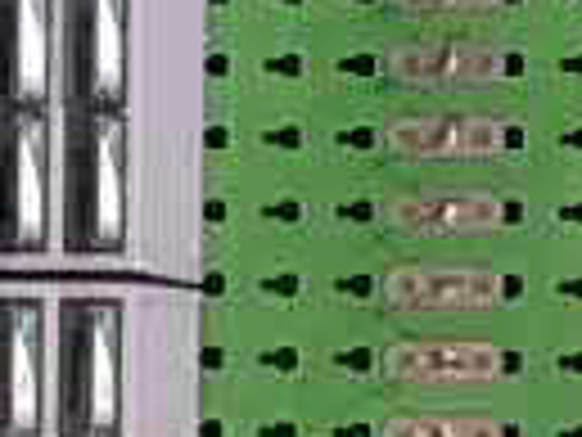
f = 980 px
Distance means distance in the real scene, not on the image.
How far from the spot at pixel 250,155 is the spot at pixel 448,137? Reply in plain English.
Between the spot at pixel 448,137 and the spot at pixel 250,155, the distance is 134 mm.
how far away is the spot at pixel 439,146 from the spot at pixel 250,308
Reply in plain English.
The 3D distance between the spot at pixel 250,308 and the spot at pixel 439,146 comes to 167 mm.
What is the distance between the camera and the spot at pixel 250,308? Reply in plain English.
The camera is separated from the spot at pixel 250,308 by 661 mm.
